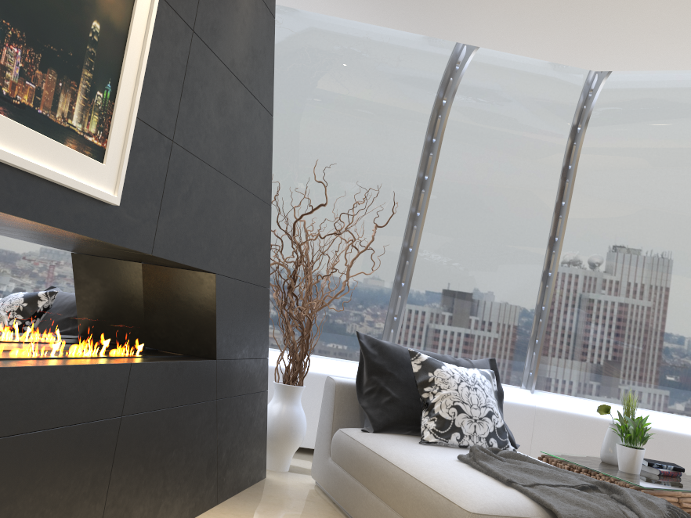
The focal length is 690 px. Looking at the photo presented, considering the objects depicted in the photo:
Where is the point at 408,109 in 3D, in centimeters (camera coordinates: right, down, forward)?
(50, -119, 550)

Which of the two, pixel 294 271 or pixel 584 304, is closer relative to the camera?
pixel 294 271

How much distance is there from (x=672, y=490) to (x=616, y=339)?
2129 millimetres

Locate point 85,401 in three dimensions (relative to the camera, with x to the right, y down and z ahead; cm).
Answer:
(-85, 47, 228)

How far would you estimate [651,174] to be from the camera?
544cm

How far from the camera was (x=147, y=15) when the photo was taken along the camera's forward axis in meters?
2.31

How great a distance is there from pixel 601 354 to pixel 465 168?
193 centimetres

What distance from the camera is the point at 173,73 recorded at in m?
2.56

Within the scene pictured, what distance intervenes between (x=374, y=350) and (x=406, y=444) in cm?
73

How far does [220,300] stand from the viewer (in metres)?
3.27

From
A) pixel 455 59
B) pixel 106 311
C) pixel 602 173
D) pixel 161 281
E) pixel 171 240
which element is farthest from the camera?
pixel 602 173

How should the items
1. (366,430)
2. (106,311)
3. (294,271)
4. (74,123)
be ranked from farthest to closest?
1. (294,271)
2. (366,430)
3. (106,311)
4. (74,123)

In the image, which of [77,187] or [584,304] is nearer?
[77,187]

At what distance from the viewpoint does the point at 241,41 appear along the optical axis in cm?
311

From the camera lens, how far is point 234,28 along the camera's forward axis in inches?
119

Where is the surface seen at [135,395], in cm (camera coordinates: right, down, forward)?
(-78, 51, 260)

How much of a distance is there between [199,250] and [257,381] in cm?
123

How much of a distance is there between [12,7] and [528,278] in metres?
4.86

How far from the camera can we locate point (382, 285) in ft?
19.1

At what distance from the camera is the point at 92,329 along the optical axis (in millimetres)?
2551

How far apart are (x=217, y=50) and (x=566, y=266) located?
389cm

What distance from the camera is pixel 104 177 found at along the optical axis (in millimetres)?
2194

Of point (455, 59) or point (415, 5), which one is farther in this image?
point (455, 59)
